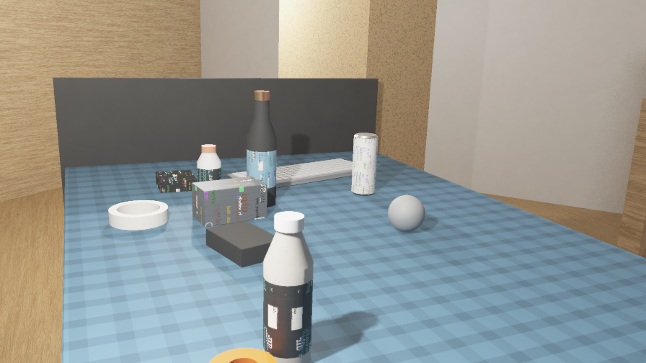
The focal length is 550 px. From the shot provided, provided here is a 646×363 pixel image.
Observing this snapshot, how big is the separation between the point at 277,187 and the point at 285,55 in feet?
4.219

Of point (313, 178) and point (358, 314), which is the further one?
point (313, 178)

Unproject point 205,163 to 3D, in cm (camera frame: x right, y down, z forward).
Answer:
(-24.1, -3.6, 114.0)

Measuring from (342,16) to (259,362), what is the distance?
1.541 meters

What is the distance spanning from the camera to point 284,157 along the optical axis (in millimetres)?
1602

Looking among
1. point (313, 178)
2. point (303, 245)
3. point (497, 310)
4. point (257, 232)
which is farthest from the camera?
point (313, 178)

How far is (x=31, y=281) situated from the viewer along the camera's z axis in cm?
240.1

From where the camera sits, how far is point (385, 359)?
601 millimetres

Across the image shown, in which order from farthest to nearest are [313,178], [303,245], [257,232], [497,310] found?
1. [313,178]
2. [257,232]
3. [497,310]
4. [303,245]

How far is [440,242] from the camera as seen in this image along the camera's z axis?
0.960 metres

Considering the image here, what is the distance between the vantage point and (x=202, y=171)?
1.145 m

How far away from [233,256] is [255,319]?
0.599 feet

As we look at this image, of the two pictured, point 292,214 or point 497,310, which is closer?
point 292,214

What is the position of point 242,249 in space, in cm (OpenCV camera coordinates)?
(-11.9, 10.1, 82.0)

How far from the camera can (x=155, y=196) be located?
3.842ft

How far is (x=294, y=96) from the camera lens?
63.04 inches

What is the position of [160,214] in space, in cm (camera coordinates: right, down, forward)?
(-29.1, 6.0, 99.2)

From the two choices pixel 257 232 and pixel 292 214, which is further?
pixel 257 232

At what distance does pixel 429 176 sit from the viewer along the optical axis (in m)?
1.427

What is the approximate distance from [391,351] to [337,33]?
4.946 ft

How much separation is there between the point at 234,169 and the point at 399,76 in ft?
2.275

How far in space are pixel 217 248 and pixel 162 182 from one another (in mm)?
379

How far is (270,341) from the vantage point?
0.571 m
